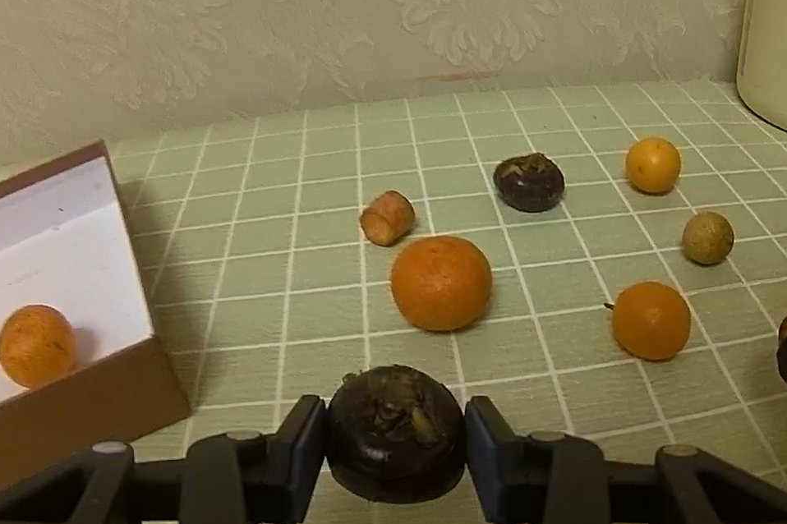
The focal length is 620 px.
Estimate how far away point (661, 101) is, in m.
0.44
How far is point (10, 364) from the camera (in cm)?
23.3
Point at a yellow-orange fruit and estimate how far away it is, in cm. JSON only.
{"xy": [653, 164], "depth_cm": 32.5}
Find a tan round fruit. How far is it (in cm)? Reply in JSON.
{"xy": [706, 238], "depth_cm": 27.6}
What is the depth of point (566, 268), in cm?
29.6
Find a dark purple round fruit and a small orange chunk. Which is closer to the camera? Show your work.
Dark purple round fruit: pixel (394, 431), depth ≈ 13.8 cm
Small orange chunk: pixel (386, 218), depth ≈ 31.0 cm
Depths: 13.8 < 31.0
Answer: dark purple round fruit
